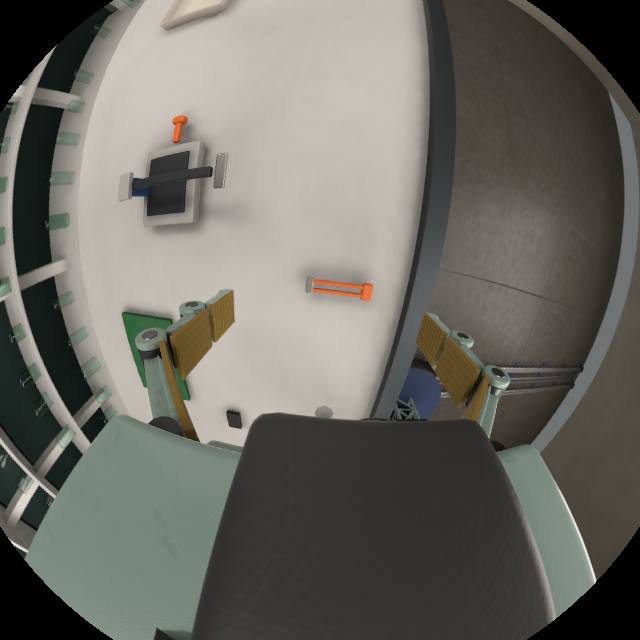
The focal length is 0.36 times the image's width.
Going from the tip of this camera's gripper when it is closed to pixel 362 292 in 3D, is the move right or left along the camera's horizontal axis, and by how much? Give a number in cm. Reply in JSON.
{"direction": "right", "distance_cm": 4.4}

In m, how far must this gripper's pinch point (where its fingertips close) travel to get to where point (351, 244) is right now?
0.121

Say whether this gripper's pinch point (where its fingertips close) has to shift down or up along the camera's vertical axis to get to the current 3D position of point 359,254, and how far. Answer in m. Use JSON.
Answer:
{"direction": "up", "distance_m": 0.080}

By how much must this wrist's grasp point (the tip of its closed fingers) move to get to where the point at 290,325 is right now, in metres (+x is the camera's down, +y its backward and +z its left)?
(0.011, -0.121, 0.050)

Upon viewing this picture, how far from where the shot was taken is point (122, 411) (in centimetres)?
117.7

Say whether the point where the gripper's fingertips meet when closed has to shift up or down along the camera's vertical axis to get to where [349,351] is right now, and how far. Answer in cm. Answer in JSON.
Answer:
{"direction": "down", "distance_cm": 5.0}

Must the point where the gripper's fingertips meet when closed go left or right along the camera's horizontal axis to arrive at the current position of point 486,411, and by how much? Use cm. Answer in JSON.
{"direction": "right", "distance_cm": 8.2}

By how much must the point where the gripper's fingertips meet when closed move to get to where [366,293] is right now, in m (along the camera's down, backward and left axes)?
(-0.030, -0.072, -0.049)

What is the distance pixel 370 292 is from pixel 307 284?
0.256ft

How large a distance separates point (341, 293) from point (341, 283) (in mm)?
13

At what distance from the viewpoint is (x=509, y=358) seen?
128.5 centimetres

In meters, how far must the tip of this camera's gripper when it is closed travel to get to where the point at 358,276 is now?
0.112

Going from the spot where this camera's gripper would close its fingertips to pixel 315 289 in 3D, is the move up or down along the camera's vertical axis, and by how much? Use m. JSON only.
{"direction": "up", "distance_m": 0.034}

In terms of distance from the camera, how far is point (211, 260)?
0.290 m

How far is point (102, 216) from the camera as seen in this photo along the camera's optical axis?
10.00 inches

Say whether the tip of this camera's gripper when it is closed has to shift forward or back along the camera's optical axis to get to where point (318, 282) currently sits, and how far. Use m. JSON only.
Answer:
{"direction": "forward", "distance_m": 0.070}

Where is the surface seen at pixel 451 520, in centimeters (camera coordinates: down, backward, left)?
(1.8, -1.2, -1.2)

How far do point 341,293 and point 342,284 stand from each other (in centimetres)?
1.2

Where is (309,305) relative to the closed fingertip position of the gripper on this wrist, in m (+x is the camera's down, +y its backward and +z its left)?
(-0.017, -0.108, 0.022)

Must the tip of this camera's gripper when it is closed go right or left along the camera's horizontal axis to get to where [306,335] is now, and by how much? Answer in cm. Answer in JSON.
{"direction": "left", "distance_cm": 2.7}
